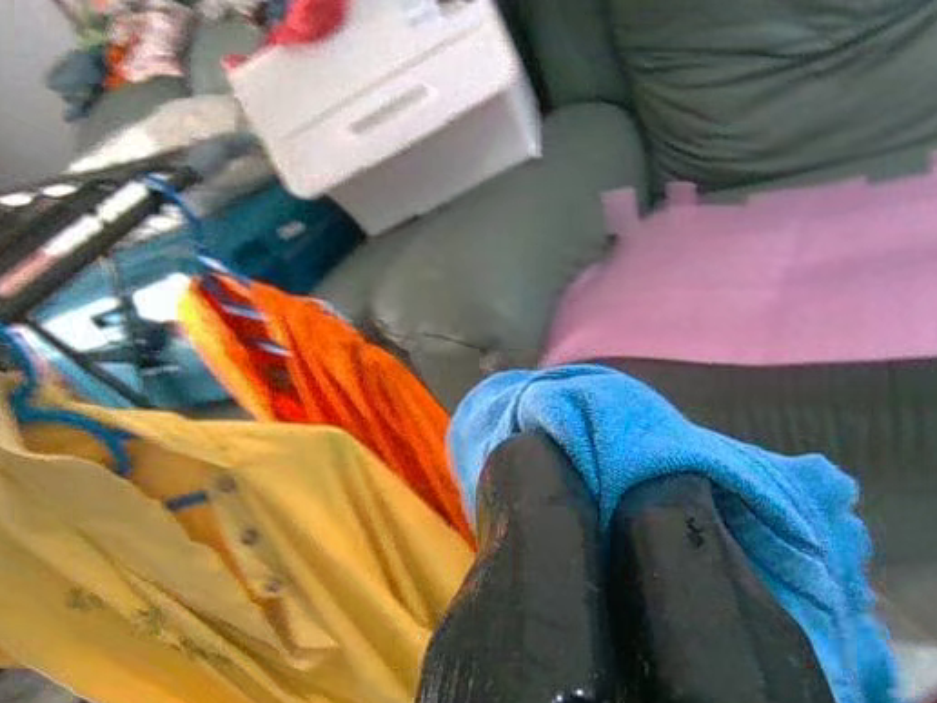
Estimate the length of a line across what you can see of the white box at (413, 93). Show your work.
Actual span ~ 35.2 cm
Endpoints: (274, 163), (513, 44)
Span in the image = sqrt((513 - 274)**2 + (163 - 44)**2) = 267 px
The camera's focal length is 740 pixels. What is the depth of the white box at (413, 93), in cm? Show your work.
Depth = focal length * actual span / span in the image = 740 * 35.2 / 267 = 97.6 cm
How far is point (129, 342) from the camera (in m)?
1.116
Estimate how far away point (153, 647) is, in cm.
56.3
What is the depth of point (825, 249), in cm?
82.6
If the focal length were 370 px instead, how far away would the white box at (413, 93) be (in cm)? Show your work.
Depth = focal length * actual span / span in the image = 370 * 35.2 / 267 = 48.8 cm
